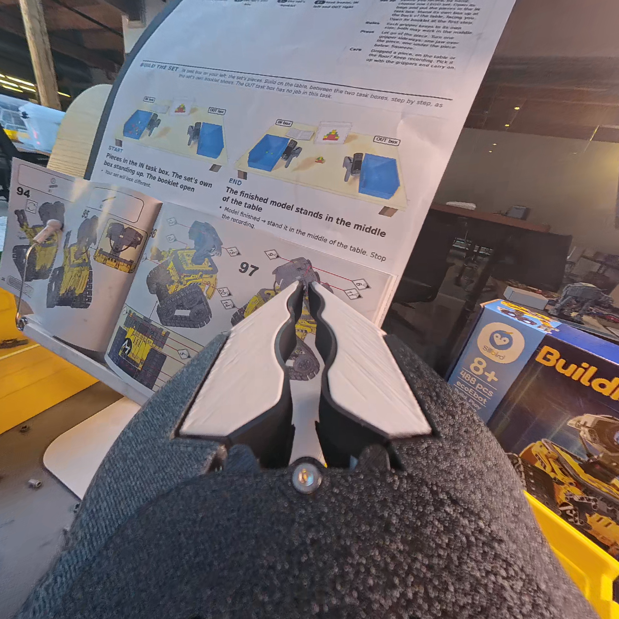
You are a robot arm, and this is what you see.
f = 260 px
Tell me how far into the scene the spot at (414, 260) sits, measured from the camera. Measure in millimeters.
approx. 2034 mm

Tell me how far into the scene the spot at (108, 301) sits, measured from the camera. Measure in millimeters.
approx. 199 mm

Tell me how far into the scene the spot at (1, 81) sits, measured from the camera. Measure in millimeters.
approx. 4344 mm

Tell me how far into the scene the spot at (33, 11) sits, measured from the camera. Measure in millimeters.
approx. 3388 mm

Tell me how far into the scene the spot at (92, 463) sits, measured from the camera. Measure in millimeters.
approx. 279 mm

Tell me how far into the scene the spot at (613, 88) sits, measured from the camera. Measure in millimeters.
approx. 2369 mm

